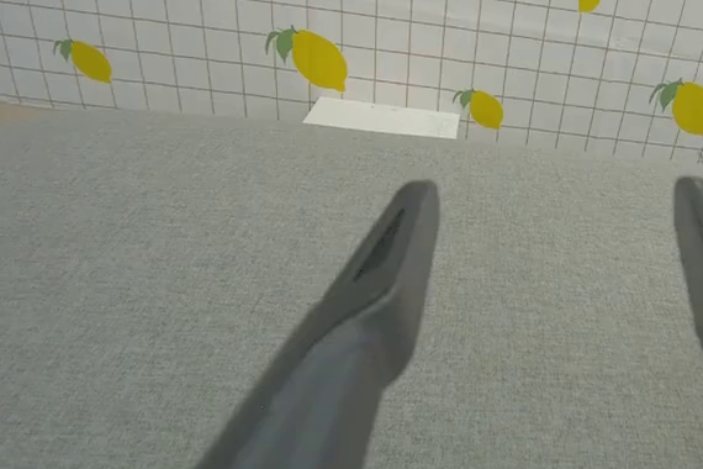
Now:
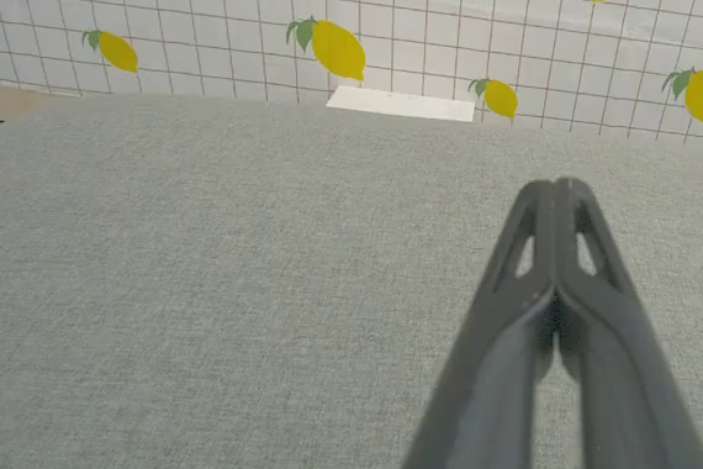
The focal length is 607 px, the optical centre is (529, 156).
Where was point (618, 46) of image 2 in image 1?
[605, 57]
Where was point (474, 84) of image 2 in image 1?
[458, 95]
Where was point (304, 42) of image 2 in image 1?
[283, 53]
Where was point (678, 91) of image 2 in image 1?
[666, 103]
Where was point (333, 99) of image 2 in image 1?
[313, 112]
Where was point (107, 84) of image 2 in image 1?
[80, 95]
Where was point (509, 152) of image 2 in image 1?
[496, 172]
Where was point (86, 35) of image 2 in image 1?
[58, 44]
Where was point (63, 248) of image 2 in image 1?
[17, 283]
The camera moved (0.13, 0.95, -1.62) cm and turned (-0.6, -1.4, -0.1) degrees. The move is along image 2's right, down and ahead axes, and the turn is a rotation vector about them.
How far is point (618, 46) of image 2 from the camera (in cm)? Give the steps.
Match in image 1: (605, 57)
Lens distortion: small
Without the rotation = (605, 57) rotated by (0.6, 1.4, 0.1) degrees = (620, 50)
Shift in y = 50 - 46 = 4 px, too small to triangulate
Estimated depth ≈ 93.8 cm
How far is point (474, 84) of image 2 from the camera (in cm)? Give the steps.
Match in image 1: (458, 95)
Lens distortion: small
Without the rotation = (458, 95) rotated by (0.6, 1.4, 0.1) degrees = (473, 89)
Shift in y = 89 - 84 = 5 px, too small to triangulate
Estimated depth ≈ 96.9 cm
